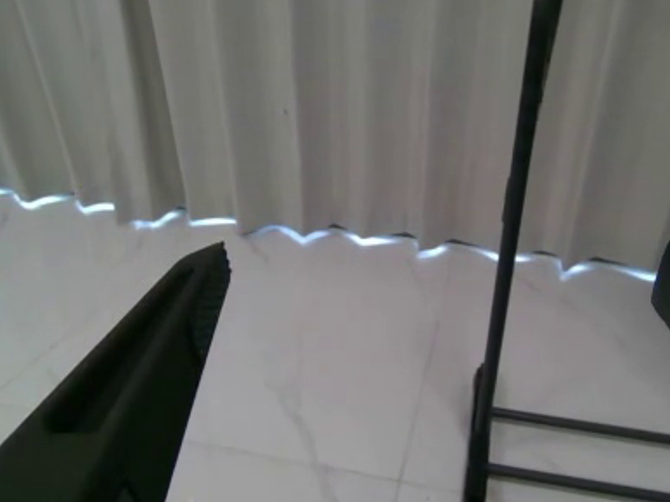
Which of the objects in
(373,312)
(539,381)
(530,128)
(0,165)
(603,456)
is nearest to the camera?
(530,128)

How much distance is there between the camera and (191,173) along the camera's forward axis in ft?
5.197

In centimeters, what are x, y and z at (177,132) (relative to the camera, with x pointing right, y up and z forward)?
(-40.2, 30.5, 152.2)

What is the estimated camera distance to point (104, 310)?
4.288 feet

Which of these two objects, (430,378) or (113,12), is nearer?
(430,378)

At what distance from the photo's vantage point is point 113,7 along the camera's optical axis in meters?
1.387

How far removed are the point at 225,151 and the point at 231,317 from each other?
0.478 meters

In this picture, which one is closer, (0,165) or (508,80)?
(508,80)

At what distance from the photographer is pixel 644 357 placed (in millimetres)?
1167

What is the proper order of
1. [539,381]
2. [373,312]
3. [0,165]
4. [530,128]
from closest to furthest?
[530,128] → [539,381] → [373,312] → [0,165]

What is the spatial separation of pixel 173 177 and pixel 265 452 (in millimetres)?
935

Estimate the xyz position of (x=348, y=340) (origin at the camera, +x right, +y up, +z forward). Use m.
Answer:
(0.033, -0.196, 1.230)

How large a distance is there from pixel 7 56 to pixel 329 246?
3.087 ft

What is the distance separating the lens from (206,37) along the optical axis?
139.3cm

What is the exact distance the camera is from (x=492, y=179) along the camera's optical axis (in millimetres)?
1407

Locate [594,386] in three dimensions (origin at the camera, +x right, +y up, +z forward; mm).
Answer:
(539, -282, 1103)

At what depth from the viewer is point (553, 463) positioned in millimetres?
943

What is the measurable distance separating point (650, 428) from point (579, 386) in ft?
0.507

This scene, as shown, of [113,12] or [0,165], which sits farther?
[0,165]

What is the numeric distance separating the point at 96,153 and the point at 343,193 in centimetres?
68.1

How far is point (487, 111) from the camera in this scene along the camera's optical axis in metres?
1.336

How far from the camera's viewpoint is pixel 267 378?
1132mm

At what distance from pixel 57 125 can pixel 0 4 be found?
0.968 ft
